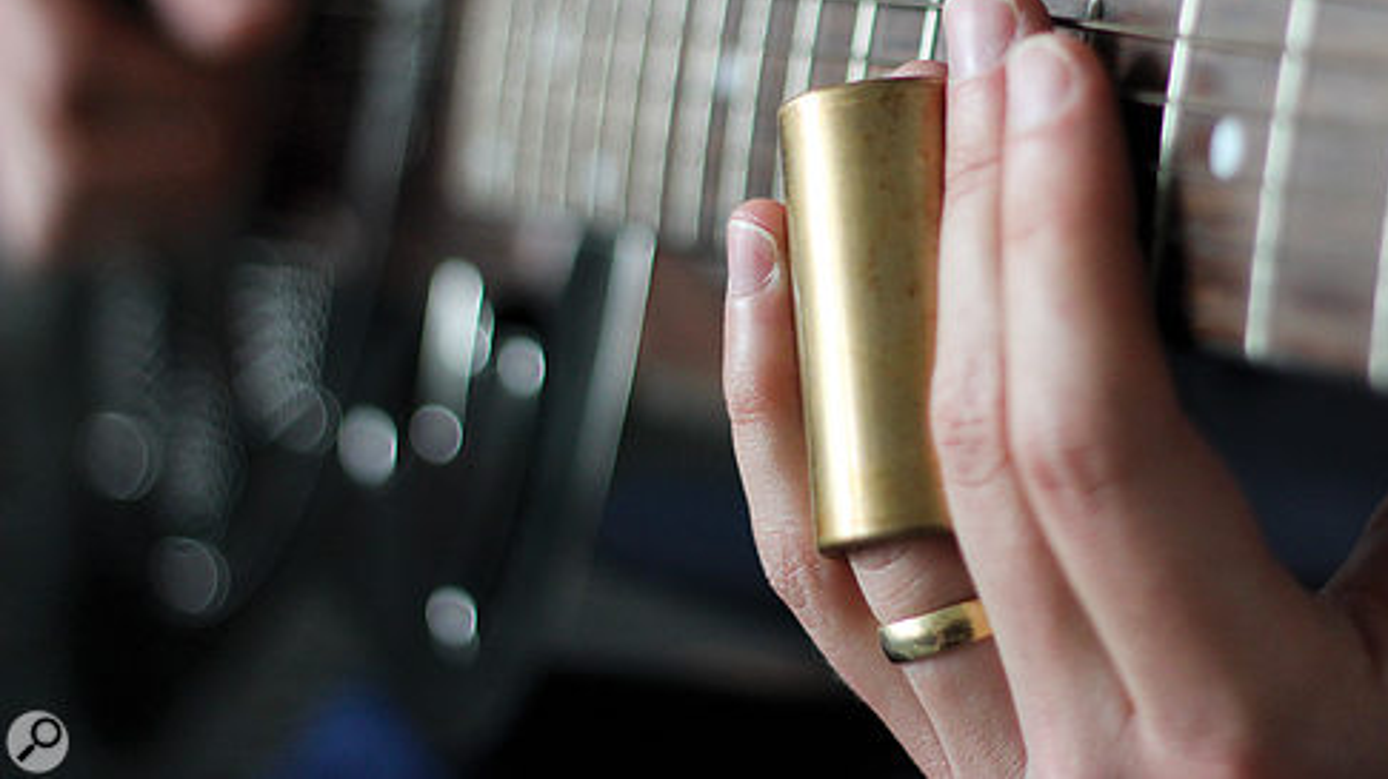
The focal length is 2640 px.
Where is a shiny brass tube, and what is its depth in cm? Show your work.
Location: (866, 298)
Edge pixels: (866, 81), (866, 543)
Span in pixels = 543 − 81 = 462 px
Physical span ≈ 5.8 cm
Distance from the camera = focal length × physical span ÷ span in pixels = 2640 × 5.8 ÷ 462 = 33.1 cm
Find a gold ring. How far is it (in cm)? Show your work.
Location: (935, 632)
Edge pixels: (881, 649), (989, 617)
Span in pixels = √((989 − 881)² + (649 − 617)²) = 113 px
Physical span ≈ 1.5 cm
Distance from the camera = focal length × physical span ÷ span in pixels = 2640 × 1.5 ÷ 113 = 35.0 cm
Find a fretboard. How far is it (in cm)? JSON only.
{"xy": [1238, 112], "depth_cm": 31.4}
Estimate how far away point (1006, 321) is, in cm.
31.9
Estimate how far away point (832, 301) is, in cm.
33.4
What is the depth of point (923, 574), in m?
0.347
